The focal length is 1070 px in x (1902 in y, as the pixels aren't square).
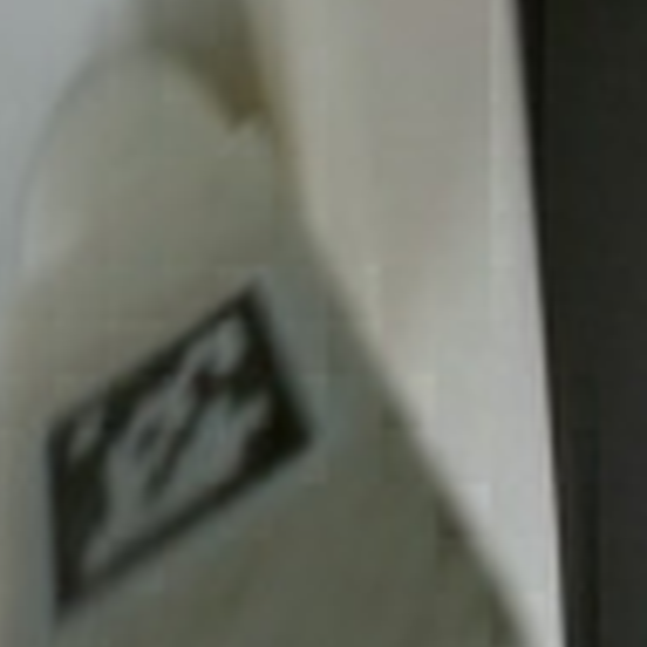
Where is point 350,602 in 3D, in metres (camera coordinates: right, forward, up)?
(0.002, 0.071, -0.010)

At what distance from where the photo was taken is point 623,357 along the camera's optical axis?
0.577 ft

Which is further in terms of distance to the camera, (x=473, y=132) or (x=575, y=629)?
(x=575, y=629)

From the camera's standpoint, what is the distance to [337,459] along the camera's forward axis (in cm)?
8.0

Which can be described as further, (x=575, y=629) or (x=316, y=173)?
(x=575, y=629)

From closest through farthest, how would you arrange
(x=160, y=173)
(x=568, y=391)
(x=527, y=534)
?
(x=160, y=173) → (x=527, y=534) → (x=568, y=391)

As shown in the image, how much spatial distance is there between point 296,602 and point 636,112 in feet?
0.361

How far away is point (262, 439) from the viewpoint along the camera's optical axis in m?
0.083

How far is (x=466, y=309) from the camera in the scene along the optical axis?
134mm

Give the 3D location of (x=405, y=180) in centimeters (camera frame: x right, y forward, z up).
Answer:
(1.0, 12.8, 0.9)

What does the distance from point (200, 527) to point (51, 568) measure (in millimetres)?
12

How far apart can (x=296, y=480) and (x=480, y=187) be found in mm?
58

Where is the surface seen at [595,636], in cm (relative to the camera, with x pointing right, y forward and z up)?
(4.3, 18.6, -2.8)

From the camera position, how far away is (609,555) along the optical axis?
0.183m

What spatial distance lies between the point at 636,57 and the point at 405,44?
55 millimetres

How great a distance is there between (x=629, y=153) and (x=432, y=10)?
5.5cm

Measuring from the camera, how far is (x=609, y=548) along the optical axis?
183 mm

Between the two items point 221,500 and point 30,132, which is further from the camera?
point 30,132

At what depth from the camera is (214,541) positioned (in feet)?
0.254

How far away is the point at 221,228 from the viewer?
10.6 centimetres

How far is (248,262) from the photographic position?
10.0 cm

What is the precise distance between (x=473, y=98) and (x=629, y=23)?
0.150 feet

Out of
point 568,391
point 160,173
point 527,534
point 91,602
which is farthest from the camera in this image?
point 568,391
